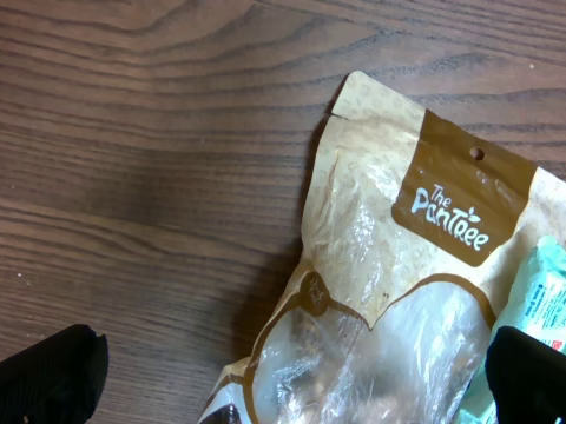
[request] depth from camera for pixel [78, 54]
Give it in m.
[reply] 0.19m
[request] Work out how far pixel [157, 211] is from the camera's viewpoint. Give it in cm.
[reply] 21cm
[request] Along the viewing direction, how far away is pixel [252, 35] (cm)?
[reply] 19cm
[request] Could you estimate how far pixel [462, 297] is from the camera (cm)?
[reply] 20cm
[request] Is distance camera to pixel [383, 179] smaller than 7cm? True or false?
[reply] false
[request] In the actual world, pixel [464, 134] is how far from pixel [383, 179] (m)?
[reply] 0.06m
